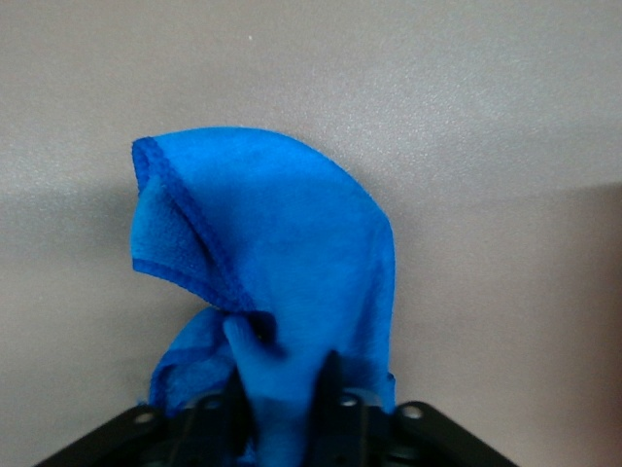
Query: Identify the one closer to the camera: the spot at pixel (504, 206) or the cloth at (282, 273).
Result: Comparing the spot at pixel (504, 206) with the cloth at (282, 273), the nearer to the camera is the cloth at (282, 273).
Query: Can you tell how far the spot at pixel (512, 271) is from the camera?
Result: From the viewpoint of this photo, the spot at pixel (512, 271) is 6.2 inches away.
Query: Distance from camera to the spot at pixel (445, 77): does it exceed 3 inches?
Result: Yes.
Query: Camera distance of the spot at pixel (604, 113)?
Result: From the look of it, the spot at pixel (604, 113) is 5.8 inches from the camera.
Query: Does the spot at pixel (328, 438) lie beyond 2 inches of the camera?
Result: Yes.
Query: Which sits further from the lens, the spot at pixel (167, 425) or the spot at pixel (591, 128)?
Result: Looking at the spot at pixel (591, 128) and the spot at pixel (167, 425), the one further back is the spot at pixel (591, 128).
